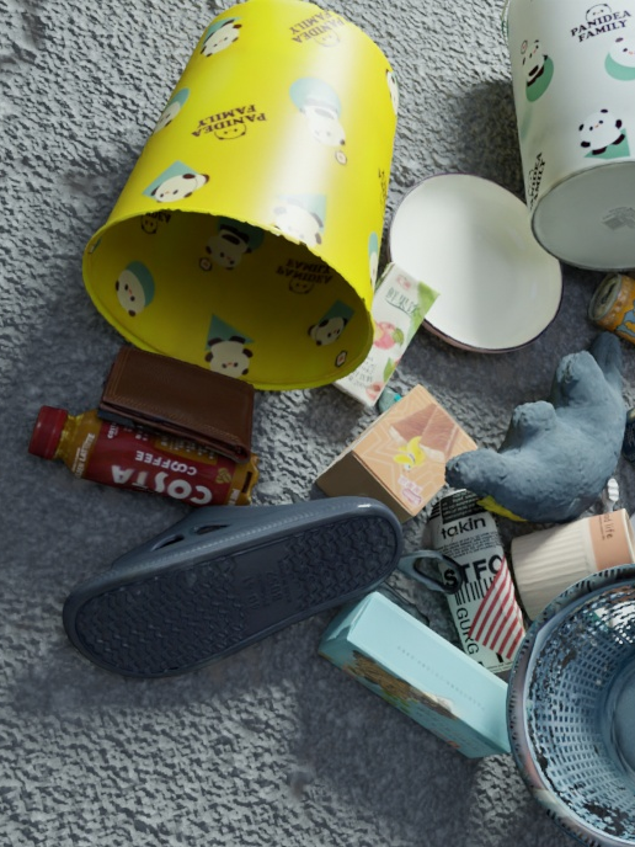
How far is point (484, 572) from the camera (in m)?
0.975
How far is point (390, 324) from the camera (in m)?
0.996
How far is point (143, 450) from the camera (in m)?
0.877
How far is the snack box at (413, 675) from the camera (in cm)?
94.5
